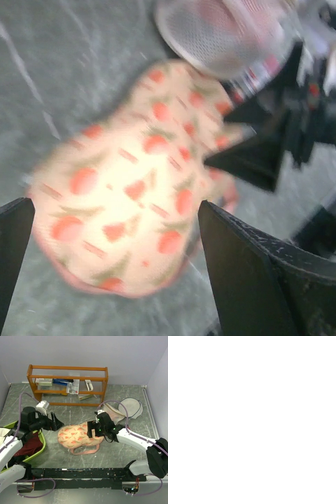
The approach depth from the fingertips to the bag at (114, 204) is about 76 mm.
